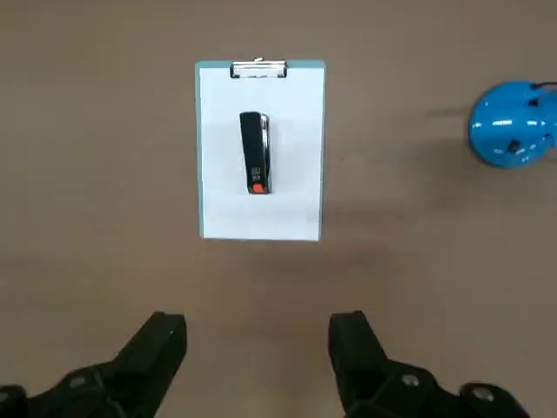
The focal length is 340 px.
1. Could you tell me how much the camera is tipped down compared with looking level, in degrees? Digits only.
80
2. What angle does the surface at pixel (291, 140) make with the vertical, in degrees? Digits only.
90
